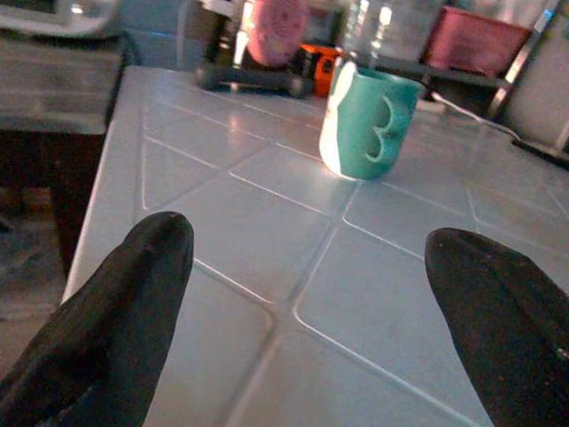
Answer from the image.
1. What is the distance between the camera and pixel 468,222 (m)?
0.307 metres
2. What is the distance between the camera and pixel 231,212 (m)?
0.253 metres
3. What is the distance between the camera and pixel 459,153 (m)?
0.498 metres
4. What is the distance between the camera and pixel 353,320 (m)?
0.183 metres
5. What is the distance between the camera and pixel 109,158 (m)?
0.298 metres
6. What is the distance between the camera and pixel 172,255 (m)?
0.084 metres
